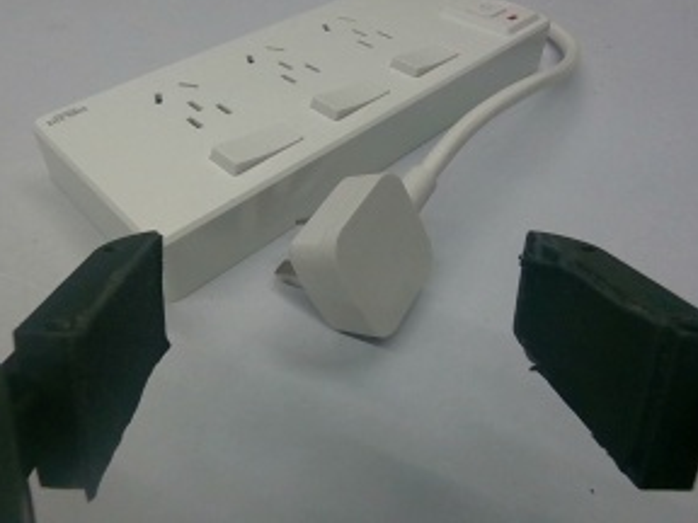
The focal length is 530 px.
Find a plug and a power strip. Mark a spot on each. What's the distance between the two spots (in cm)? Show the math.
Plug: pixel (359, 262), depth ≈ 13.3 cm
Power strip: pixel (202, 153), depth ≈ 17.2 cm
Offset across the image ≈ 5.7 cm
Depth offset = 17.2 - 13.3 = 3.9 cm
Straight-line distance = √(offset across the image² + depth offset²) = √(5.7² + 3.9²) = 6.9 cm
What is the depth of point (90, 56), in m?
0.279
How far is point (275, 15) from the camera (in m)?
0.312
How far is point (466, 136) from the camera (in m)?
0.174
